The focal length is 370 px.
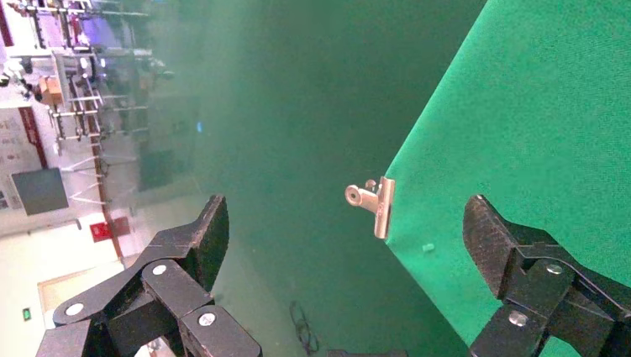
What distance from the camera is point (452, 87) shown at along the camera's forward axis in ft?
1.074

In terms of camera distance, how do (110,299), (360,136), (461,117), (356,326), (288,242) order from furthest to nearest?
1. (288,242)
2. (356,326)
3. (360,136)
4. (461,117)
5. (110,299)

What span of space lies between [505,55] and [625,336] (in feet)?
0.825

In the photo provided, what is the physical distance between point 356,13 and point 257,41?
22.8 cm

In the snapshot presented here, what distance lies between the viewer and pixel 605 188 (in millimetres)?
251

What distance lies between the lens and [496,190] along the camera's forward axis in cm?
31.5

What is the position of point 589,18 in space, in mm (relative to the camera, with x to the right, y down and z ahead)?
(181, -106, 238)

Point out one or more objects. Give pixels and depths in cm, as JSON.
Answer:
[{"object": "metal clip", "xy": [375, 204], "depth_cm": 44.0}]

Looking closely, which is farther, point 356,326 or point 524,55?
point 356,326

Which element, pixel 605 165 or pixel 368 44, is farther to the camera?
pixel 368 44

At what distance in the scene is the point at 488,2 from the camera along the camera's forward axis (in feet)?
0.940

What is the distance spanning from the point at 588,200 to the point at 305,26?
0.371 m

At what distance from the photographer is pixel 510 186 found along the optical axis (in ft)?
0.998

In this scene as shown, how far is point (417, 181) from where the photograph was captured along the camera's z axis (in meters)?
0.383

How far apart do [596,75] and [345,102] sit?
25.7cm

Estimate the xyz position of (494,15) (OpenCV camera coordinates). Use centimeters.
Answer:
(14.1, -12.8, 28.5)

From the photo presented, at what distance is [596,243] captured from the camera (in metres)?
0.262

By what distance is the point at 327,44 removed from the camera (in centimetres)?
45.2
